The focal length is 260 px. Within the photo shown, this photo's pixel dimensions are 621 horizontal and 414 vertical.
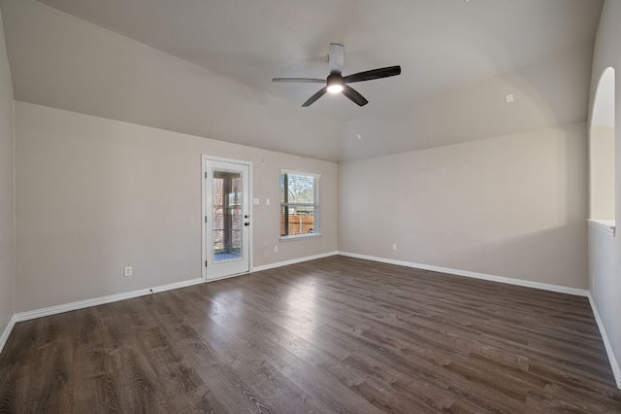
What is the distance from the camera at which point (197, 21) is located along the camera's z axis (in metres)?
2.55

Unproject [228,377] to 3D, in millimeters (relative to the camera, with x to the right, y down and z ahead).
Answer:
(-618, 1284, 1958)

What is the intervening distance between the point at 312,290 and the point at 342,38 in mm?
3358

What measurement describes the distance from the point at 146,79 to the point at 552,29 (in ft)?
15.1

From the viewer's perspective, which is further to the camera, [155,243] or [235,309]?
[155,243]

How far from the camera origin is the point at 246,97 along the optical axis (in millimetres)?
4137

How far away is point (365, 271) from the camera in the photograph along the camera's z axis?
17.0ft

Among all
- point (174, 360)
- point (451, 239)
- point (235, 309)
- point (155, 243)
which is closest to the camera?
point (174, 360)

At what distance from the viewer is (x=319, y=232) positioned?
261 inches

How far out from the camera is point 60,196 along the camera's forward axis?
3223 millimetres

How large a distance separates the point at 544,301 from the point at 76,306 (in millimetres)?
6144

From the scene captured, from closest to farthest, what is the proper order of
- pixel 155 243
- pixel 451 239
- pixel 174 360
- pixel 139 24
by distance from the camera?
pixel 174 360
pixel 139 24
pixel 155 243
pixel 451 239

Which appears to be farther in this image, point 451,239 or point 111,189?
point 451,239

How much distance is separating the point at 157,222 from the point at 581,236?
20.6 feet

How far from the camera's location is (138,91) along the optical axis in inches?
133

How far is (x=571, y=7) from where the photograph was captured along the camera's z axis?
2.37 meters

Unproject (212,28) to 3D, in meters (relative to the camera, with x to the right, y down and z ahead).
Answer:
(-0.99, -1.81, 2.64)

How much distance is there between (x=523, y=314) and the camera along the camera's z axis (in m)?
3.10

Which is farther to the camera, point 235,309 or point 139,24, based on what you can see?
point 235,309

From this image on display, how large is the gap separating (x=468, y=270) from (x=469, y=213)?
1055 millimetres

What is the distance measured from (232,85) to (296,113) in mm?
1332

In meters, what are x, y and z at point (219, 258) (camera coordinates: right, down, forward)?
(-1.66, 0.93, 4.74)

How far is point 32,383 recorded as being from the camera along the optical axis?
1904 mm
